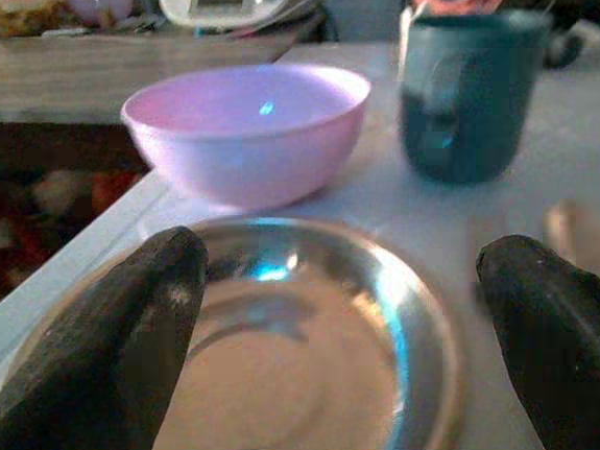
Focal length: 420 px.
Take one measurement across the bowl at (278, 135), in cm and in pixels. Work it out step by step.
Actual size ≈ 12.5 cm
Opposite edges: (138, 148), (360, 128)
Apparent size = √((360 − 138)² + (148 − 128)²) = 223 px
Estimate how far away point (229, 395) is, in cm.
15.3
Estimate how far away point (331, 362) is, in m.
0.162
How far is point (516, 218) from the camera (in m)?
0.234
